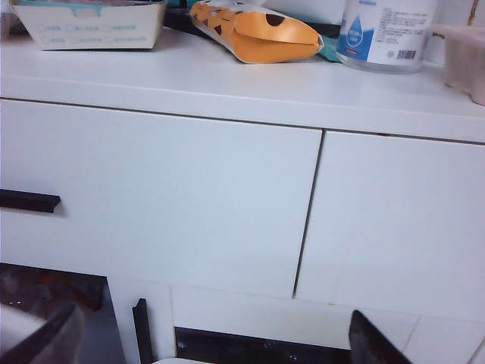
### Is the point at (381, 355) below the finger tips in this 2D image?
yes

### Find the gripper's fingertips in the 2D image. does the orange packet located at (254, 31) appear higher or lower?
higher

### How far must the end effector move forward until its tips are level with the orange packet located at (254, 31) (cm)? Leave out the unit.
26.2

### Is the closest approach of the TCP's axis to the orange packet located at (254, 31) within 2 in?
yes

